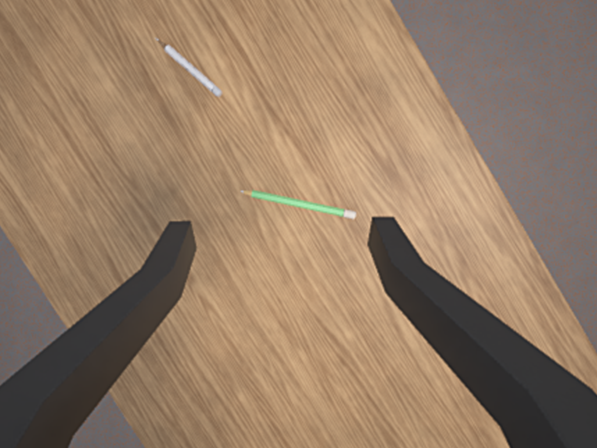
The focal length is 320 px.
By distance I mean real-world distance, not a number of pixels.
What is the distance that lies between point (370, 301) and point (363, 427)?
0.532 ft

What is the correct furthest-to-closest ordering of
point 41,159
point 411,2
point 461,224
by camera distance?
point 411,2
point 41,159
point 461,224

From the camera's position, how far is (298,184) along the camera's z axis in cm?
36.3

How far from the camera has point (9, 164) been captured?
0.39 meters

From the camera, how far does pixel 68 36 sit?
0.36 meters

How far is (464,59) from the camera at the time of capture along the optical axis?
106.7 centimetres

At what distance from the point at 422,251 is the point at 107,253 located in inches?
15.08

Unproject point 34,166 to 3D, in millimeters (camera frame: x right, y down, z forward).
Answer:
(-338, -74, 388)

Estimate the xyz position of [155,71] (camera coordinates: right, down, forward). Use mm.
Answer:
(-166, -177, 356)

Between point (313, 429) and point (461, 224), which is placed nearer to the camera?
point (461, 224)

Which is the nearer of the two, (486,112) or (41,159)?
(41,159)

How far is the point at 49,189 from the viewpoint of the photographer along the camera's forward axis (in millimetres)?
391

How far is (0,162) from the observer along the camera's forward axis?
39.1 centimetres

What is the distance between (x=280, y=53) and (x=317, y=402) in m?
0.41

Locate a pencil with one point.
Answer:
(301, 203)

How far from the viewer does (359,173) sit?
355 millimetres

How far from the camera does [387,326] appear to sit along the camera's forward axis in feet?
1.25

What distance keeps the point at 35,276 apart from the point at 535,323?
2.010ft
